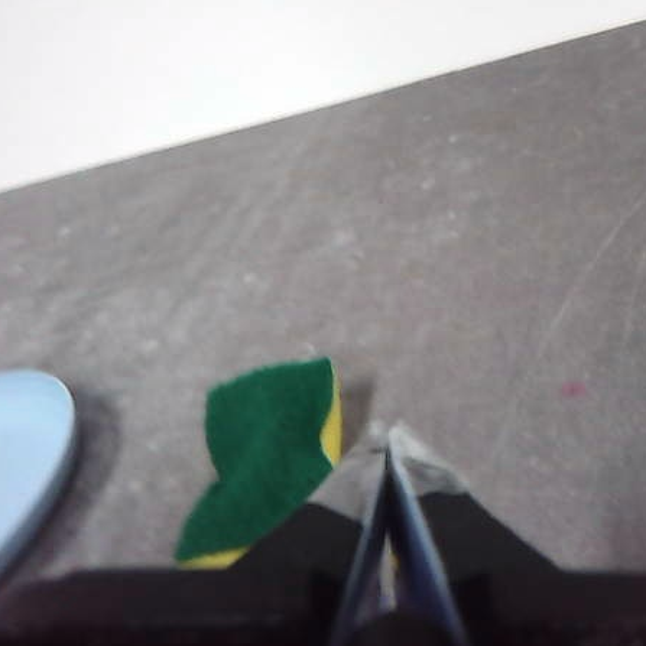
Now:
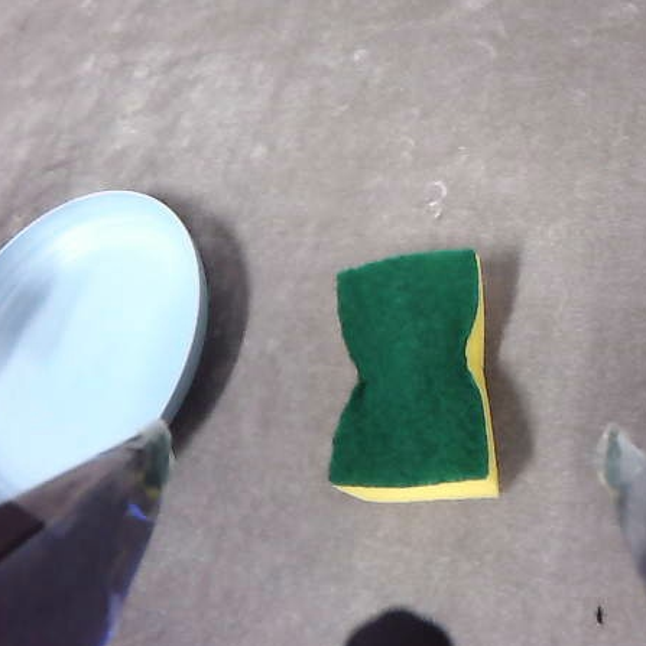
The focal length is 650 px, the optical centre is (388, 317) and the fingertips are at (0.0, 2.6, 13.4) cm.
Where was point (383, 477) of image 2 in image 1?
[231, 537]
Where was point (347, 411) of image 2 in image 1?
[202, 501]
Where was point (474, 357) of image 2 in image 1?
[330, 445]
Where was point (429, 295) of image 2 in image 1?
[290, 391]
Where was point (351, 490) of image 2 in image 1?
[198, 563]
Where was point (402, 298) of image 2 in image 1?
[265, 396]
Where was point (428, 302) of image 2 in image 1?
[288, 396]
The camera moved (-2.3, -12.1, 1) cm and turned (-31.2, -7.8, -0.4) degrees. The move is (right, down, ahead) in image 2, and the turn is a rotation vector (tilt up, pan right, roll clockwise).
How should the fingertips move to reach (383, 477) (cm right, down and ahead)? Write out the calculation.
Match in image 1: (231, 537)
Lens distortion: small
With the camera's turn undone = (231, 537) rotated by (31.2, 7.8, 0.4) degrees = (327, 171)
Shift in y = 171 - 477 = -306 px
Pixels from centre = 171 - 317 = -146 px
Depth = (focal length × move down - pixels from centre × move ahead) / shift = (650 × (-12.1) - (-146) × 1) / (-306) = (-7865 - (-146)) / (-306) = -7719 / (-306) = 25.2 cm
Right of the camera = (x - centre x) × depth / focal length = (383 - 388) × 25.2 / 650 = -0.2 cm
Down from the camera = (y - centre y) × depth / focal length = (477 - 317) × 25.2 / 650 = 6.2 cm
Offset = (right, down, depth) - fingertips = (-0.2, 6.2, 25.2) - (0.0, 2.6, 13.4) = (-0.2, 3.6, 11.8) cm
Between the fingers? no
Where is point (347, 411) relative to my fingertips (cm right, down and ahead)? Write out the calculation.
Match in image 1: (202, 501)
Lens distortion: small
With the camera's turn undone = (202, 501) rotated by (31.2, 7.8, 0.4) degrees = (297, 136)
Shift in y = 136 - 411 = -275 px
Pixels from centre = 136 - 317 = -181 px
Depth = (focal length × move down - pixels from centre × move ahead) / shift = (650 × (-12.1) - (-181) × 1) / (-275) = (-7865 - (-181)) / (-275) = -7684 / (-275) = 27.9 cm
Right of the camera = (x - centre x) × depth / focal length = (347 - 388) × 27.9 / 650 = -1.8 cm
Down from the camera = (y - centre y) × depth / focal length = (411 - 317) × 27.9 / 650 = 4.0 cm
Offset = (right, down, depth) - fingertips = (-1.8, 4.0, 27.9) - (0.0, 2.6, 13.4) = (-1.8, 1.4, 14.5) cm
Between the fingers? no
